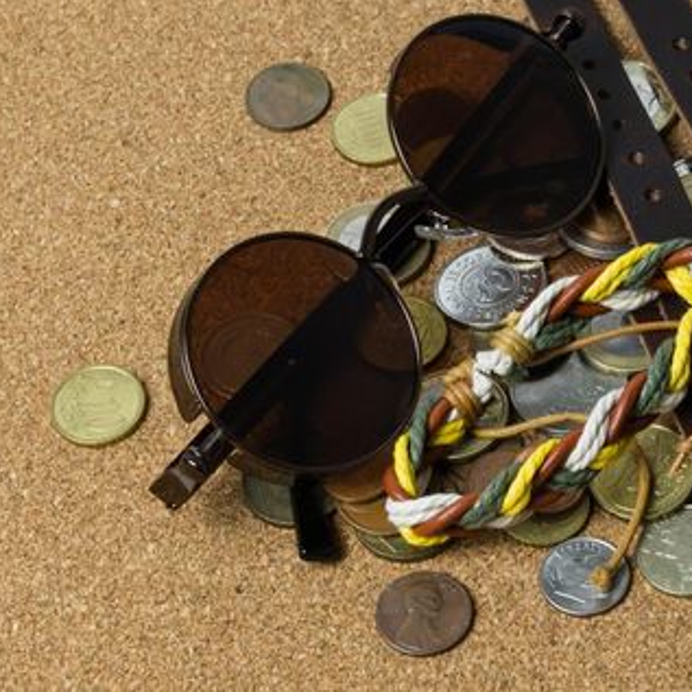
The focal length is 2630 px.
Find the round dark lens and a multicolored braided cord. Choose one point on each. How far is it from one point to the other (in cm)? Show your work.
Round dark lens: at (300, 352), depth ≈ 54.2 cm
Multicolored braided cord: at (607, 411), depth ≈ 53.3 cm
Gap across the image ≈ 6.4 cm
Depth gap = 54.2 − 53.3 = 0.9 cm
Total distance = √(gap across the image² + depth gap²) = √(6.4² + 0.9²) = 6.5 cm
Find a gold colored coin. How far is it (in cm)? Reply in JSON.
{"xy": [660, 466], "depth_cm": 55.7}
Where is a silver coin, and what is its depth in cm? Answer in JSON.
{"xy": [562, 391], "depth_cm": 56.8}
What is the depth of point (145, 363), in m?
0.587
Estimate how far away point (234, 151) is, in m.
0.623
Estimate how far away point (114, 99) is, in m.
0.636
